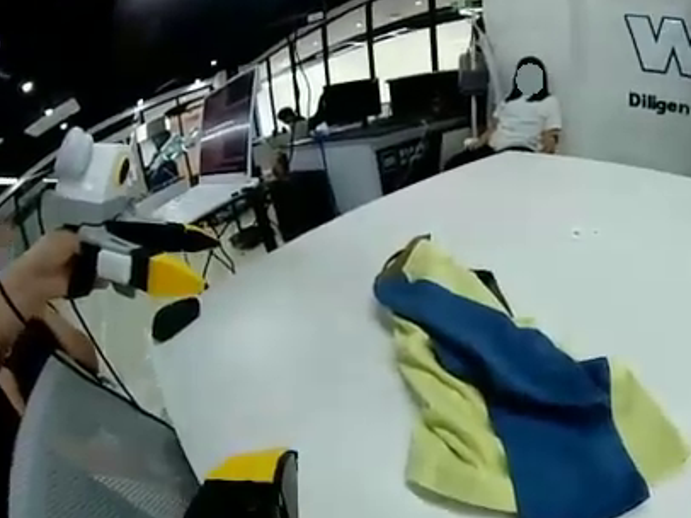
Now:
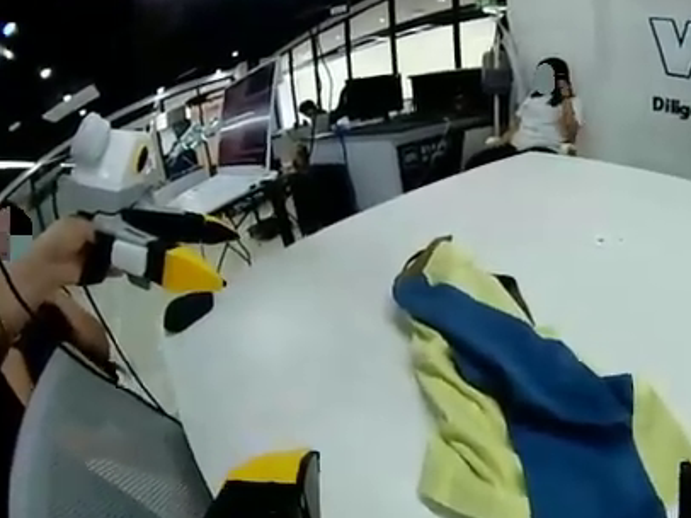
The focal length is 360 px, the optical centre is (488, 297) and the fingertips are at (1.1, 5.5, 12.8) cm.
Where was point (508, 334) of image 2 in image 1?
[486, 325]
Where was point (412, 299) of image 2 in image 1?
[393, 296]
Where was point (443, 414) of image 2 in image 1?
[426, 403]
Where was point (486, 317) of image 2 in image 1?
[464, 309]
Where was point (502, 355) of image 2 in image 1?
[482, 345]
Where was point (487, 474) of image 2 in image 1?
[470, 457]
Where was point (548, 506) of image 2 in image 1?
[532, 487]
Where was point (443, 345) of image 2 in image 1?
[424, 337]
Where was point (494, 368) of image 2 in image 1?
[474, 358]
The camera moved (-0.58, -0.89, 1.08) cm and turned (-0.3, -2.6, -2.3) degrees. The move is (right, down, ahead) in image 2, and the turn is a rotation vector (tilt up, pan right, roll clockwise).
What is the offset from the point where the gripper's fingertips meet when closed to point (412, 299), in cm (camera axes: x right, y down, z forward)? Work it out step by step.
Same point in image 1: (393, 296)
Lens distortion: small
Corrected for the turn = (393, 296) rotated by (0.3, 2.6, 2.3) degrees = (410, 291)
Parallax in y = 291 - 299 = -8 px, too small to triangulate
Depth ~ 36.9 cm
Right of the camera = (x - centre x) * depth / focal length = (412 - 488) * 36.9 / 360 = -7.8 cm
Down from the camera = (y - centre y) * depth / focal length = (299 - 297) * 36.9 / 360 = 0.2 cm
Offset = (right, down, depth) - fingertips = (-7.8, 0.2, 36.9) - (1.1, 5.5, 12.8) = (-8.9, -5.3, 24.1) cm
Between the fingers? no
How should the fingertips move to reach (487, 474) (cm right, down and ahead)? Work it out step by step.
Same point in image 1: (470, 457)
Lens distortion: too large to triangulate
Depth ~ 21.4 cm
Right of the camera ~ -0.1 cm
Down from the camera ~ 11.5 cm
Offset = (right, down, depth) - fingertips = (-0.1, 11.5, 21.4) - (1.1, 5.5, 12.8) = (-1.2, 6.0, 8.6) cm
Between the fingers? no
